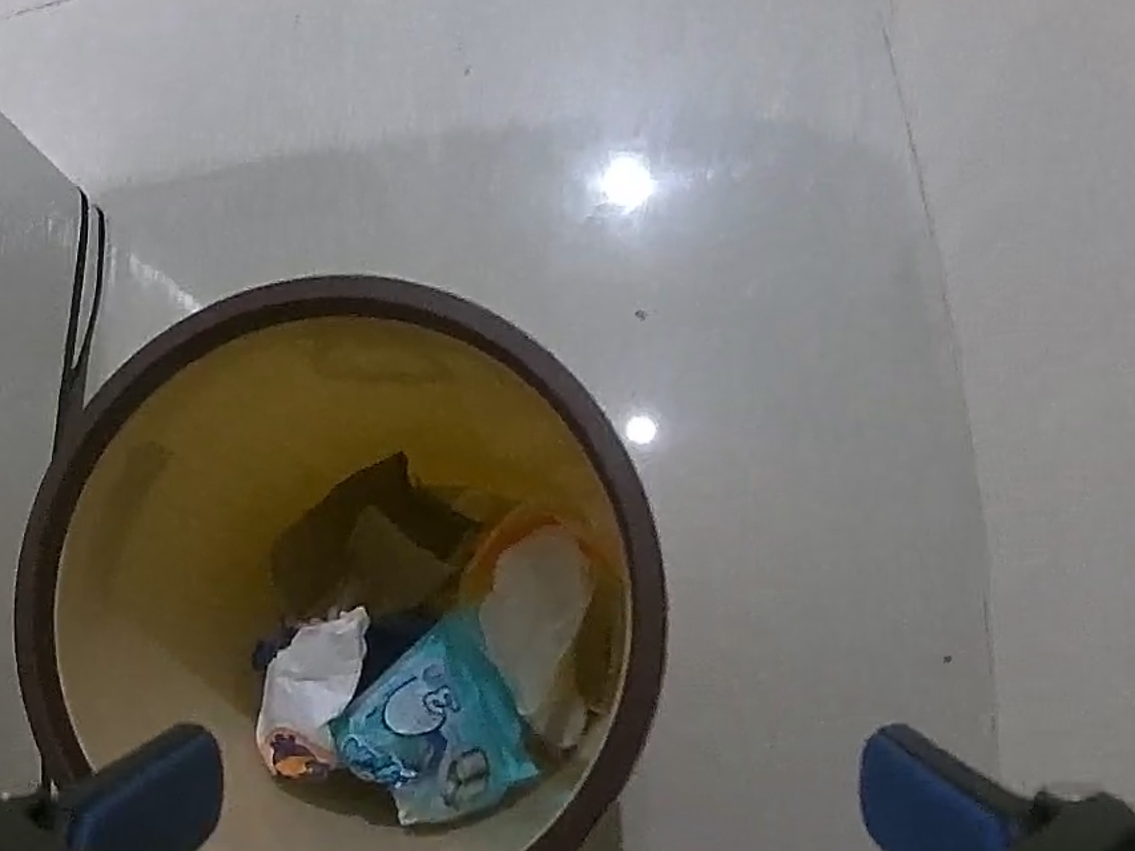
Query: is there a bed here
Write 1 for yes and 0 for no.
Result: 0
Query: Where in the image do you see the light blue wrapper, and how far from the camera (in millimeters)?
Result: <435, 718>, 467 mm
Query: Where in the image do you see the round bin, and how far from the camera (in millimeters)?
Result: <39, 579>, 357 mm
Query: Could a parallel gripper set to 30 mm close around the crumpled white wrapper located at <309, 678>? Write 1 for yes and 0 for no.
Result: 0
